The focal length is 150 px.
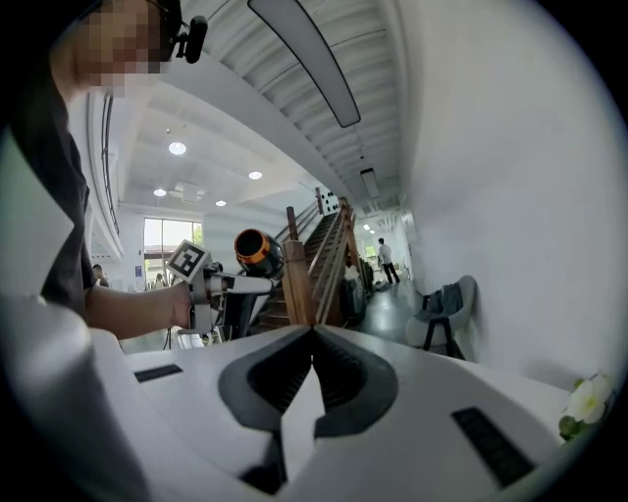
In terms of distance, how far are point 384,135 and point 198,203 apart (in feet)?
26.806

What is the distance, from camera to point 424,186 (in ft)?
4.696

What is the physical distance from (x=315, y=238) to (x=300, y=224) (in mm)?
591

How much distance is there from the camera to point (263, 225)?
2.956 meters

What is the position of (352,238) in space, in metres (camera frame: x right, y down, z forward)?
(0.748, -0.233, 2.995)

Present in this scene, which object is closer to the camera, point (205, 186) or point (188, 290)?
point (188, 290)

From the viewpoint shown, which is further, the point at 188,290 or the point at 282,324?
the point at 282,324

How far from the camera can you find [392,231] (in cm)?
471.3

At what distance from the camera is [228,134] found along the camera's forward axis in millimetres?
3621

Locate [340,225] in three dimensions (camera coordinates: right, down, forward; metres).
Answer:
(0.440, -0.450, 2.615)

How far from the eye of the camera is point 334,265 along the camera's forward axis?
2095 mm

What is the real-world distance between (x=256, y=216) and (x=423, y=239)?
302.8 cm

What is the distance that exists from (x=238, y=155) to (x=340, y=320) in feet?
20.319

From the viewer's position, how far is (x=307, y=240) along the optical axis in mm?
4136

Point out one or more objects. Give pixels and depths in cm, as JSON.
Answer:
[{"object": "dryer", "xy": [253, 250], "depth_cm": 26.1}]

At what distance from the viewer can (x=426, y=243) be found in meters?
1.900

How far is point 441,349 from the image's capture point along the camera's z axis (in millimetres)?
671

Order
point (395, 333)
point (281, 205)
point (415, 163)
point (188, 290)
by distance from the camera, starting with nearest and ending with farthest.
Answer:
1. point (188, 290)
2. point (415, 163)
3. point (395, 333)
4. point (281, 205)
